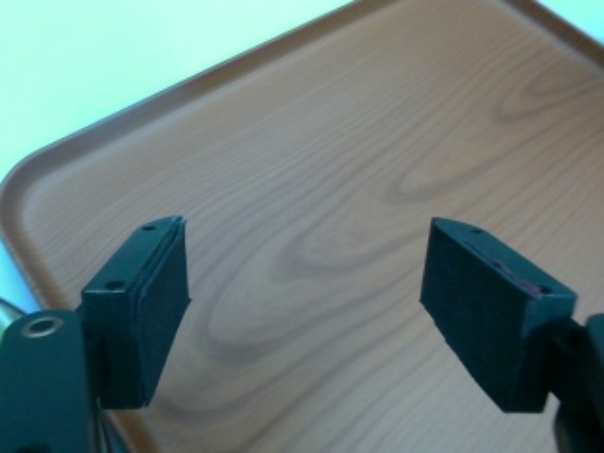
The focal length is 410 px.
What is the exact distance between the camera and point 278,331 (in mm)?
181

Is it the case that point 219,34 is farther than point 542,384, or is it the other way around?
point 219,34

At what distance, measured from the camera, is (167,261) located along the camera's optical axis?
0.274 feet

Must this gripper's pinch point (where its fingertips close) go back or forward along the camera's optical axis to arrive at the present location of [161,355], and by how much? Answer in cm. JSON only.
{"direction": "back", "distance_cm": 3.4}

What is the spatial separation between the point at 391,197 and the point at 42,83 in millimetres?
204

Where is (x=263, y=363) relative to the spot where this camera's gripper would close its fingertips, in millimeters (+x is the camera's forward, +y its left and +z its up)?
(60, 16, -51)

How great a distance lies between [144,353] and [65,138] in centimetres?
16.4

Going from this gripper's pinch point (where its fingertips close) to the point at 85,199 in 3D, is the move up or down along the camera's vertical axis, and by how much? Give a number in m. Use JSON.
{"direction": "up", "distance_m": 0.021}

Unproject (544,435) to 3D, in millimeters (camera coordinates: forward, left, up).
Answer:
(184, -103, -90)

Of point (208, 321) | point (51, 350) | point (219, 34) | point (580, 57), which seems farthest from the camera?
point (580, 57)

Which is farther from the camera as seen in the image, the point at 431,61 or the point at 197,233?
the point at 431,61

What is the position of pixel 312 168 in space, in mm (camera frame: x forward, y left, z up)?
(224, -5, 31)

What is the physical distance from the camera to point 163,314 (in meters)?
0.082

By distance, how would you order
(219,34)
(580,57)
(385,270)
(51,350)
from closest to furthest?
(51,350), (385,270), (219,34), (580,57)

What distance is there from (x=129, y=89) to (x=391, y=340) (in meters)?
0.195

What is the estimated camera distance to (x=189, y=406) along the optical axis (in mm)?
161

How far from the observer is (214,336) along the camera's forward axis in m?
0.175

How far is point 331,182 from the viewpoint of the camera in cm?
22.3

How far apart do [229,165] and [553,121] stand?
0.210 m

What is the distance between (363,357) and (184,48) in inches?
8.18

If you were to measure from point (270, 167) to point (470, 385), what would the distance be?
0.463 ft

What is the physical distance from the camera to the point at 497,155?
252mm

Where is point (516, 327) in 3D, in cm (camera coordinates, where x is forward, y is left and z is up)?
(7.5, -3.7, -1.8)

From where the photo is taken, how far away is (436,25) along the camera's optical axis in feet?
0.982

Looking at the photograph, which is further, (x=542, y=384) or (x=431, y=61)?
(x=431, y=61)

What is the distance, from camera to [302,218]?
209 millimetres

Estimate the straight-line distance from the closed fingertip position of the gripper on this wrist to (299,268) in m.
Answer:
0.083
